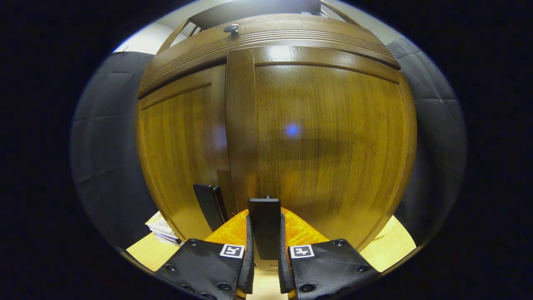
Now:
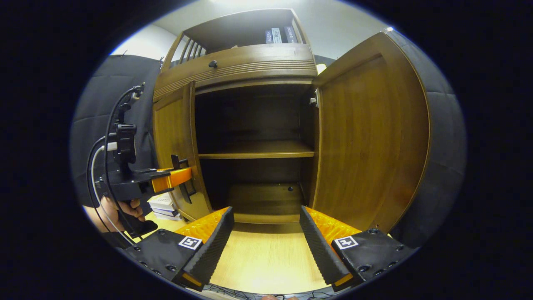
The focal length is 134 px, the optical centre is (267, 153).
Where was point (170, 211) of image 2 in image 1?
[174, 238]
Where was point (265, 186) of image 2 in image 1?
hidden
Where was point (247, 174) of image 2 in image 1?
hidden
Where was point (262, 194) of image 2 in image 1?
hidden
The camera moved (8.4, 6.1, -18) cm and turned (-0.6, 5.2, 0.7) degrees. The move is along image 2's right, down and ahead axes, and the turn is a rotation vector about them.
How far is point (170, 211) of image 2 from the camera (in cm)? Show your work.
In image 1: (174, 238)
Lens distortion: too large to triangulate
Depth ≈ 46.5 cm
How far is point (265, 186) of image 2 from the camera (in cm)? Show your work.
In image 1: hidden, so can't triangulate
Depth ≈ 72.8 cm
